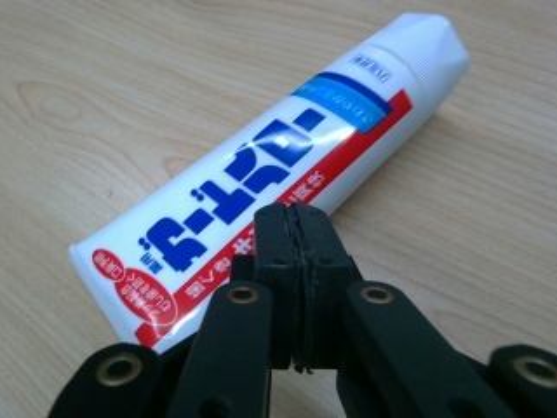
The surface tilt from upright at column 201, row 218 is 89°.
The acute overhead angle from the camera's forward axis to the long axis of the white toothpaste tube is 52°.
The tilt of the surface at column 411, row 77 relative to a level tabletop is 29°.
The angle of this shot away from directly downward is 28°.
